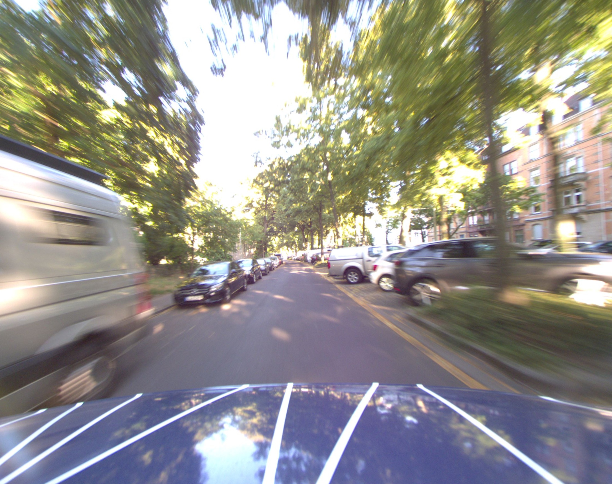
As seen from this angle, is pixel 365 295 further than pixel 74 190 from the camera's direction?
Yes

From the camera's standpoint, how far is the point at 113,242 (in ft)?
10.3

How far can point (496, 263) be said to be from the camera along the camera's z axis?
3.89 metres

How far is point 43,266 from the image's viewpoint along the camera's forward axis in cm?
224

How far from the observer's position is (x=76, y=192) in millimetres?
2873

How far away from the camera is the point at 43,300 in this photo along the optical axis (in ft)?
6.98

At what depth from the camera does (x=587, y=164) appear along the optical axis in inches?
1253

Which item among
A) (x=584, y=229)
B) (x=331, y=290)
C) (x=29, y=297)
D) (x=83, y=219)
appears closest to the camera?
(x=29, y=297)

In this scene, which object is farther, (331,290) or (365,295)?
(331,290)

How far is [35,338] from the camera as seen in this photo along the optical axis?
198 centimetres

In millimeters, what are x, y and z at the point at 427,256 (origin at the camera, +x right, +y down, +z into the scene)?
(2965, 389, 6393)

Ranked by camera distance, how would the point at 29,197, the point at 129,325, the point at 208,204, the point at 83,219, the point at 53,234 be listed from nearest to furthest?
the point at 29,197 → the point at 53,234 → the point at 83,219 → the point at 129,325 → the point at 208,204

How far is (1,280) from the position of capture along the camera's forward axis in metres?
1.84

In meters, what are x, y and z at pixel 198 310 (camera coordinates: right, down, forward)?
(-3.63, 2.30, 8.12)

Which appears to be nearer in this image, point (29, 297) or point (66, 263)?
point (29, 297)

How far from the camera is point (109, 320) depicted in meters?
2.80

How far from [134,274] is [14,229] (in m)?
1.56

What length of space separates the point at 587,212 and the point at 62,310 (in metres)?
45.8

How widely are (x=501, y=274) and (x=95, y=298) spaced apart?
5355mm

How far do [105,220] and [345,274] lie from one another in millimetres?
10697

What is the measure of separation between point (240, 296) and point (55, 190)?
27.6 ft

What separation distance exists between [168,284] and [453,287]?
13027 mm

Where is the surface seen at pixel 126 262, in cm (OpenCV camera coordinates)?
(-248, 29, 331)
